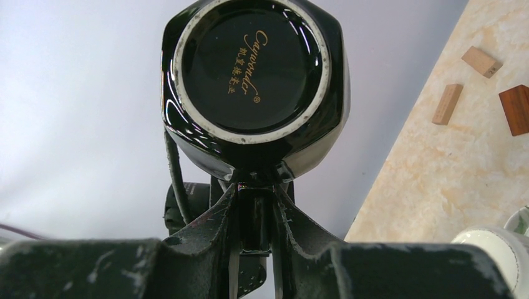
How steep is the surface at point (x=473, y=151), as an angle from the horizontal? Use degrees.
0°
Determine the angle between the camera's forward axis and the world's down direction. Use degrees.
81°
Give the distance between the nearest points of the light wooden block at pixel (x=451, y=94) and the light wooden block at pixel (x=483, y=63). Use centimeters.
3 cm
